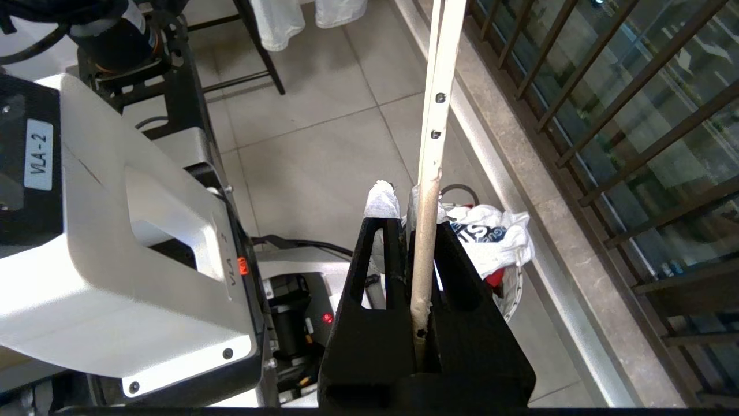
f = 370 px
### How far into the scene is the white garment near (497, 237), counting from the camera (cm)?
about 88.0 cm

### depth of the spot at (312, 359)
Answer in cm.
about 99.6 cm

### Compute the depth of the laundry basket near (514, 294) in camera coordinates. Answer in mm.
about 954 mm

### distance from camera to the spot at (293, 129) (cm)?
about 154.8 cm

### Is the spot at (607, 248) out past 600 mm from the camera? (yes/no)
yes

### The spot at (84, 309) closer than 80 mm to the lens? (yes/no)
no

